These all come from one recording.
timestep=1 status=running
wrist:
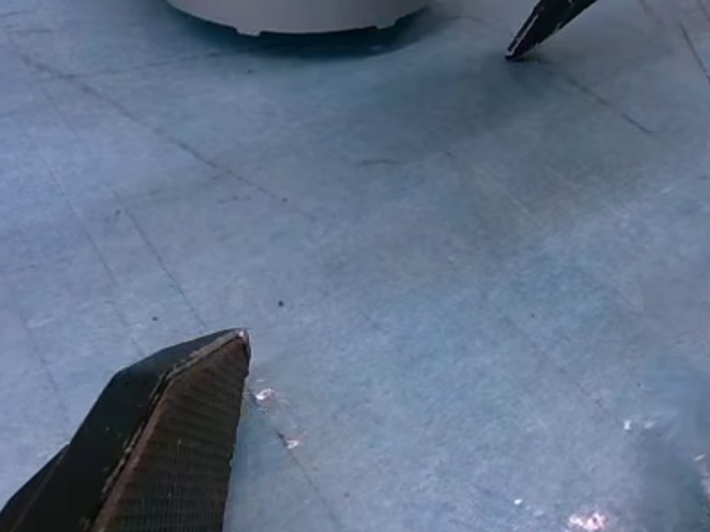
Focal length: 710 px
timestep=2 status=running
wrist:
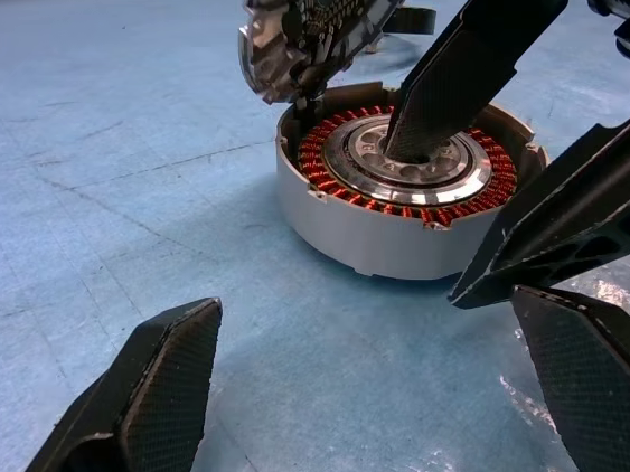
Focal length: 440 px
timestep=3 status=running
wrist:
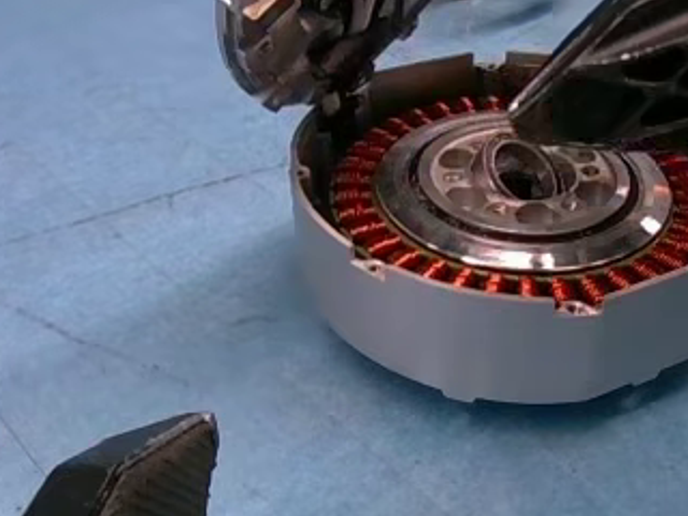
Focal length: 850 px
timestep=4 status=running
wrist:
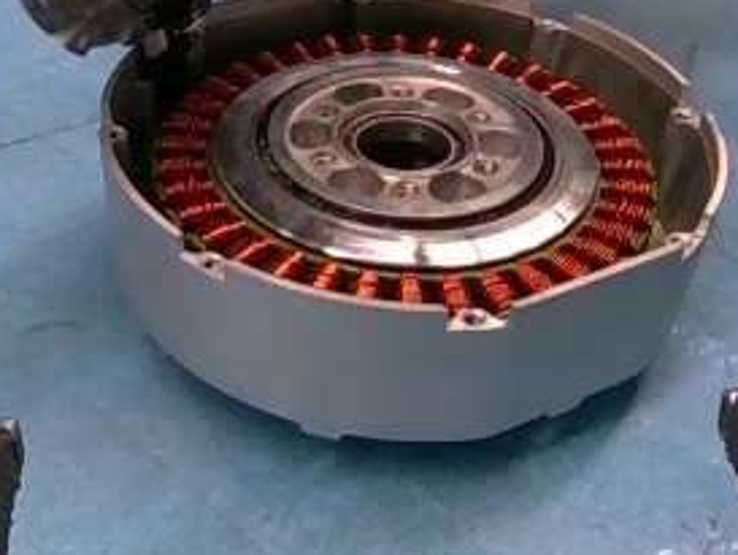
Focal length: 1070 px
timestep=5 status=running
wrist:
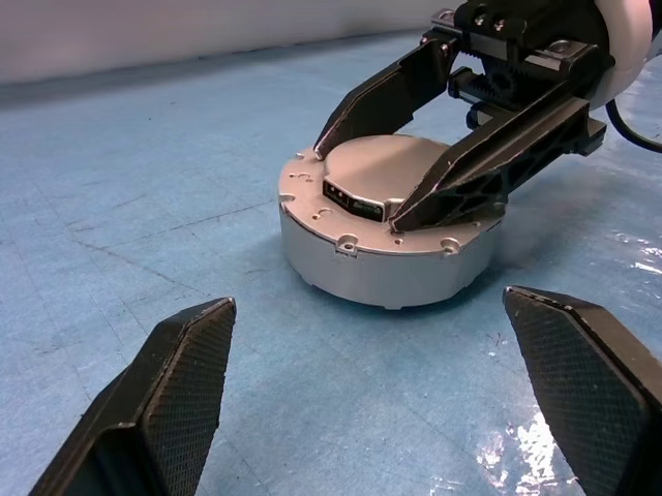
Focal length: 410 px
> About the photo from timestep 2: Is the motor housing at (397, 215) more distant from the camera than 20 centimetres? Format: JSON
{"answer": false}
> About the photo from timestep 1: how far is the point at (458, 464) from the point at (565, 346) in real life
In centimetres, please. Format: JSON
{"answer_cm": 3.0}
